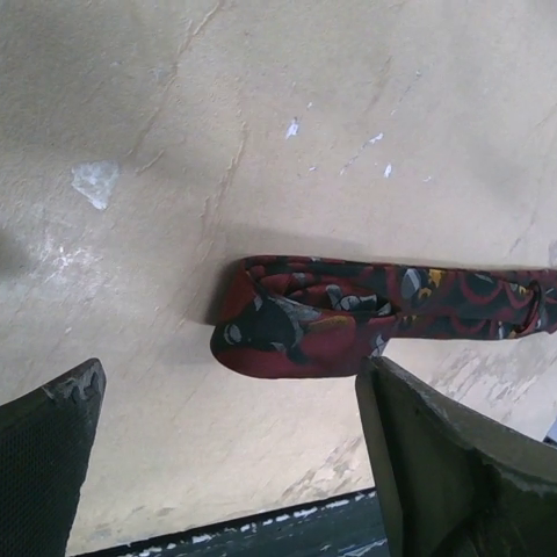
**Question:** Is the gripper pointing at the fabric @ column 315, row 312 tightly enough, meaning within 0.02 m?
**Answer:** No

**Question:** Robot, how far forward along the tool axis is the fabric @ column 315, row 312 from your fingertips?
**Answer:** Roughly 1.8 in

